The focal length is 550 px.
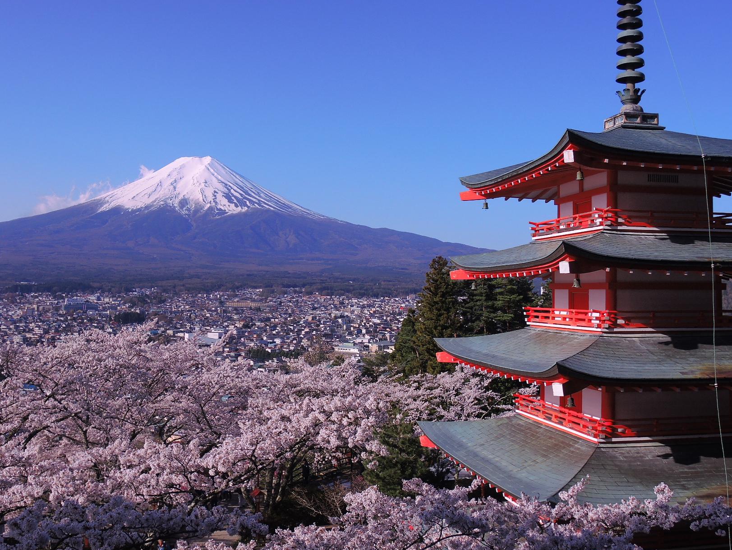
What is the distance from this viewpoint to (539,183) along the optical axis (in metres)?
10.1

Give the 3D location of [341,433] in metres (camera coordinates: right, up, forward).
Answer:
(-0.55, -3.54, 12.46)

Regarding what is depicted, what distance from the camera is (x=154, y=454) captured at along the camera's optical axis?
994 centimetres

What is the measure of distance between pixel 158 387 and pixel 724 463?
1454cm

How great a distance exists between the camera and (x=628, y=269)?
784 centimetres

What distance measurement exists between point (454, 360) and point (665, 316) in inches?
146

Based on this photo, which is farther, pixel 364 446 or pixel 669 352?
pixel 364 446

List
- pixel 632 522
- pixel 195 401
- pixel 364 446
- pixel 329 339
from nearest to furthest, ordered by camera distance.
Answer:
pixel 632 522 < pixel 364 446 < pixel 195 401 < pixel 329 339

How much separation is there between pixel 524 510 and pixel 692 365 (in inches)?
135

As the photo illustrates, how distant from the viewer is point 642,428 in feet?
26.8

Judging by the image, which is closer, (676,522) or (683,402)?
(676,522)

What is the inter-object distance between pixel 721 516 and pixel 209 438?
12.5 metres

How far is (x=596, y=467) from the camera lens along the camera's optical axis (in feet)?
25.2

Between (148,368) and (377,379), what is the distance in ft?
45.3

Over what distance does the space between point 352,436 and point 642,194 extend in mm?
7665

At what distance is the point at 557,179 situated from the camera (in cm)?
978

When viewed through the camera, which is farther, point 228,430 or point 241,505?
point 241,505

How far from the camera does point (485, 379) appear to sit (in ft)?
63.3

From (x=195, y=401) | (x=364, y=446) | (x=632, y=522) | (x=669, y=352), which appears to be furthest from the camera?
(x=195, y=401)

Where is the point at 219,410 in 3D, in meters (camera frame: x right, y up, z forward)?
(-4.38, -4.06, 16.65)

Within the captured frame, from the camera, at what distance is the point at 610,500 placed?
7024mm

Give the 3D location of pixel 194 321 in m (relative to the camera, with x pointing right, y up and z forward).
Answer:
(-23.45, -6.36, 75.54)

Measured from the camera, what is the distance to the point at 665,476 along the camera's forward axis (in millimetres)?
7546
